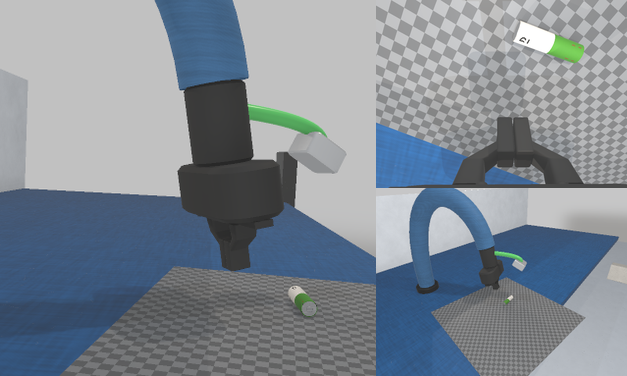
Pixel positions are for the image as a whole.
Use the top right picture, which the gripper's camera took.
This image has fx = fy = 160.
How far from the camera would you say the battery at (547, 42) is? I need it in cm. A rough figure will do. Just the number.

11

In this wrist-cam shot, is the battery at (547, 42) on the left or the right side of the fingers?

right

